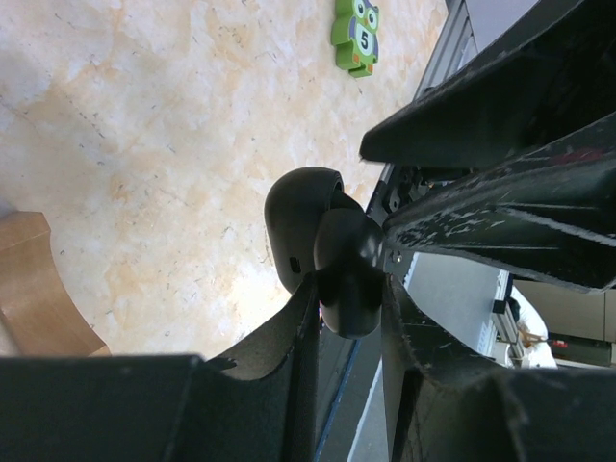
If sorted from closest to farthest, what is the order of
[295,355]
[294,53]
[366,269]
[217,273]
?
[295,355] < [366,269] < [217,273] < [294,53]

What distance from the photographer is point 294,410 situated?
0.070 meters

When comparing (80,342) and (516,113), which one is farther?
(80,342)

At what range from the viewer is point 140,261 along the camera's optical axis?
244 mm

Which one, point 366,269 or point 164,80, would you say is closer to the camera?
point 366,269

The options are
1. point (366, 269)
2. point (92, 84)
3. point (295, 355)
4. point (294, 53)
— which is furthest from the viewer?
point (294, 53)

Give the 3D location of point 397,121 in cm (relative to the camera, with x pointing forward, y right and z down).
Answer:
(14.5, 3.2, -3.9)

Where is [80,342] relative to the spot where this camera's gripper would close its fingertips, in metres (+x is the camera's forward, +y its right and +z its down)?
(0.054, -0.121, 0.032)

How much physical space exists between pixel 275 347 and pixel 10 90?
0.185 m

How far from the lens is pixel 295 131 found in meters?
0.341

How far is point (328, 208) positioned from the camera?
13.4 cm

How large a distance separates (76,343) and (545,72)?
0.225 metres

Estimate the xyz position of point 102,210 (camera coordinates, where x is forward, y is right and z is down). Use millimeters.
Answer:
(227, -106, -11)

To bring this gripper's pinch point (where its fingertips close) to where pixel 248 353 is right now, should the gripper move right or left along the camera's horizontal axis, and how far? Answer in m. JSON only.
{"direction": "left", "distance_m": 0.028}

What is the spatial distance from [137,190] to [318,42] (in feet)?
0.688

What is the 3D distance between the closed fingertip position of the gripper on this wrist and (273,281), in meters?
0.186

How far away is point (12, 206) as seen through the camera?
0.646 feet

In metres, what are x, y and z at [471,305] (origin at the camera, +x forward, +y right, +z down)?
(0.712, 0.290, 0.133)

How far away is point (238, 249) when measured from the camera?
30.0cm

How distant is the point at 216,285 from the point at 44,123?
5.23 inches

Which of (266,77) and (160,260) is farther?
(266,77)

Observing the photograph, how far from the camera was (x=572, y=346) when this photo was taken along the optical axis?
3.789 metres

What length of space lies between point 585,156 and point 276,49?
10.52 inches

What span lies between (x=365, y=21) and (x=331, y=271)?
1.085 feet

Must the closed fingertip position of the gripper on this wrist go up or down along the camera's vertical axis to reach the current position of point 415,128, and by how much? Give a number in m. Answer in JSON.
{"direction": "up", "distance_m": 0.056}

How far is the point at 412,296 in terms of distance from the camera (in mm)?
521

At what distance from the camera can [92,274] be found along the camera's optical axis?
224mm
